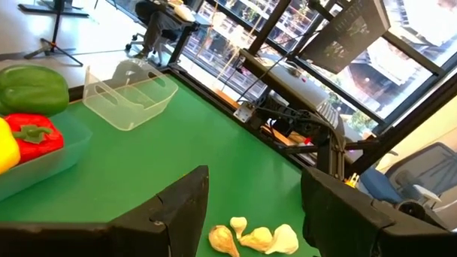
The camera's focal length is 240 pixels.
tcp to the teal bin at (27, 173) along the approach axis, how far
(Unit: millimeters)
180 millimeters
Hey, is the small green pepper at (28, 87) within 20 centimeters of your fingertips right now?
no
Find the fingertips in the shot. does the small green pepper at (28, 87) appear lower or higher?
higher
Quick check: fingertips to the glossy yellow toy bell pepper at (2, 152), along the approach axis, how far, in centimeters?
12.3 centimeters
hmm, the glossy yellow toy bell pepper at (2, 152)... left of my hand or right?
left
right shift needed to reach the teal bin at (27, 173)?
no
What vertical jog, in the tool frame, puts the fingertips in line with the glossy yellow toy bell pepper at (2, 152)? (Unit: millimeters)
down: 41 millimeters
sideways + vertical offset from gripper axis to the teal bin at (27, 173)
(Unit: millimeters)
left: 271 millimeters, then down: 95 millimeters
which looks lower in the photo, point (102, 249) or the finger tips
point (102, 249)
